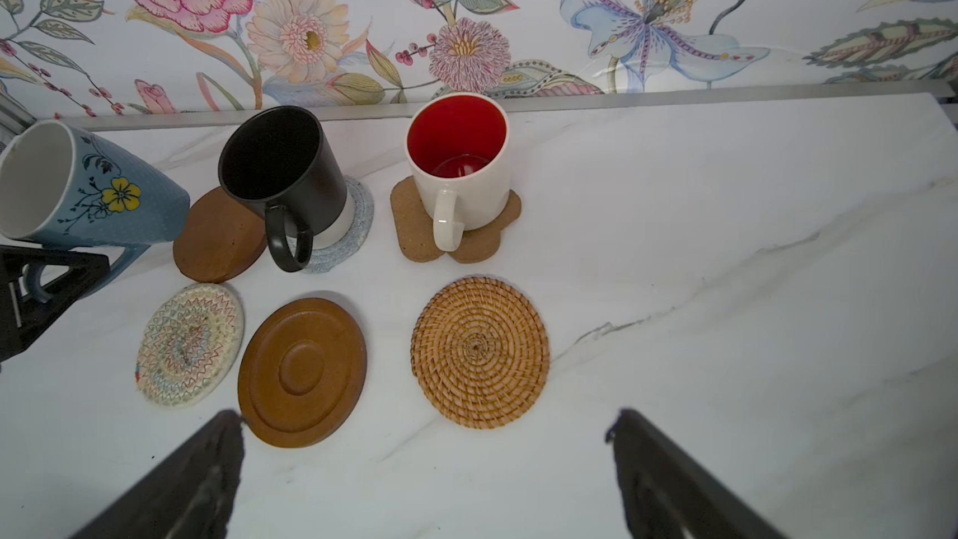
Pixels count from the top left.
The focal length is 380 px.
If this photo were mirrored left to right, would the light blue flowered cup end up on the left half?
(A) yes
(B) no
B
Reading the photo left to right like a line of English text, do you come to the light blue flowered cup after or before the photo's centre?
(A) before
(B) after
A
